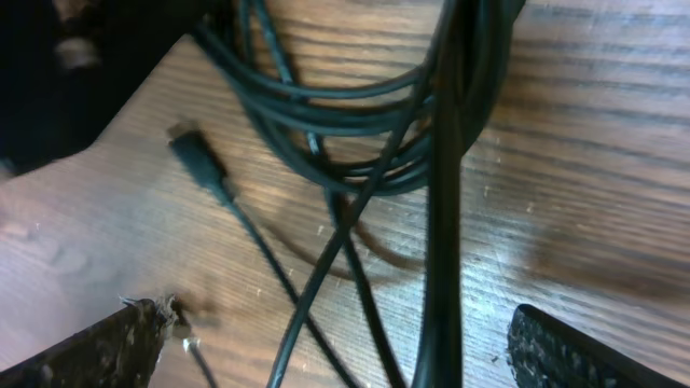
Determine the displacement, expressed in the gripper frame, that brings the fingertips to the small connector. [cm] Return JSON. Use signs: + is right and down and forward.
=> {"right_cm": -6.6, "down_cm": -2.7, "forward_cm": 7.3}
